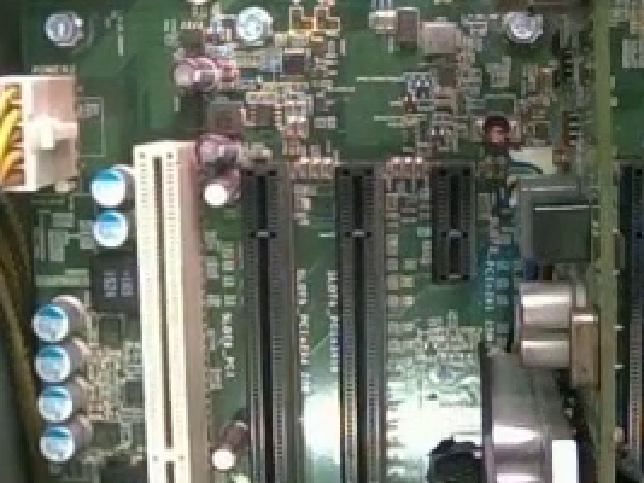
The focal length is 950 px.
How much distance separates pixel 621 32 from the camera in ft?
0.64

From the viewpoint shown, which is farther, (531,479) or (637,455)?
(637,455)

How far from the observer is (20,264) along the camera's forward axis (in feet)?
0.72

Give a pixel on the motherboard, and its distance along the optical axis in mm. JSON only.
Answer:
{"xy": [428, 73], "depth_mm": 202}

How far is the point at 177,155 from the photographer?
0.20 metres

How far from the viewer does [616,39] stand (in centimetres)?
19.4

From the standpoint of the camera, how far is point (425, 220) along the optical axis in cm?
20.7

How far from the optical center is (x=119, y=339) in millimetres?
222

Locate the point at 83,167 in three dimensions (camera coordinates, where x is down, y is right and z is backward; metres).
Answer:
(-0.016, -0.051, -0.218)

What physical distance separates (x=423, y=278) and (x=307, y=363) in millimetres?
32

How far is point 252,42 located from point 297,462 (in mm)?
94

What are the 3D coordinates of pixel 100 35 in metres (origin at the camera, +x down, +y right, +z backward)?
(-0.045, -0.047, -0.213)

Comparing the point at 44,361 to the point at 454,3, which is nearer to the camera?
the point at 454,3

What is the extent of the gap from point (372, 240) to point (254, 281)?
0.091 feet

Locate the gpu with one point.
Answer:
(599,218)

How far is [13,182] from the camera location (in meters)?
0.20

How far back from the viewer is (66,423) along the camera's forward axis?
0.22 metres

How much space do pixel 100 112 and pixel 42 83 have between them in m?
0.02

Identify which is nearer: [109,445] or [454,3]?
[454,3]
